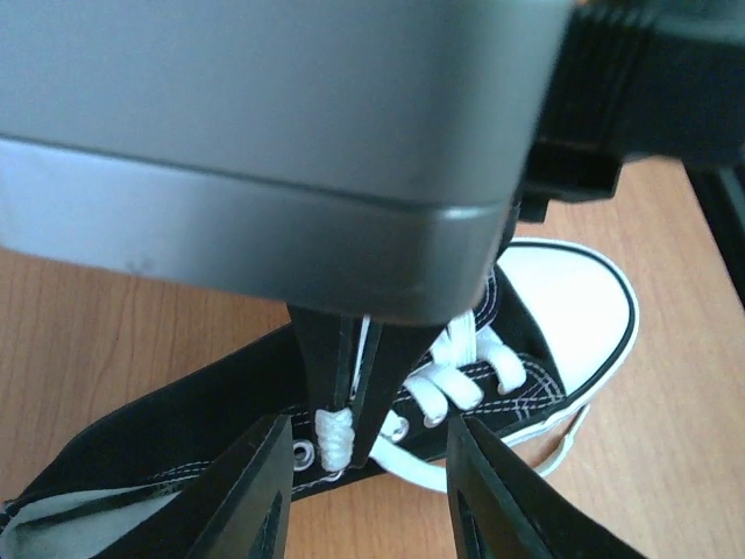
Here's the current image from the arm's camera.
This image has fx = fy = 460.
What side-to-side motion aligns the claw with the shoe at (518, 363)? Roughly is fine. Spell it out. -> Fifty-four millimetres to the right.
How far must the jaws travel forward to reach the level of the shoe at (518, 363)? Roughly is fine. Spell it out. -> Sixty-eight millimetres.
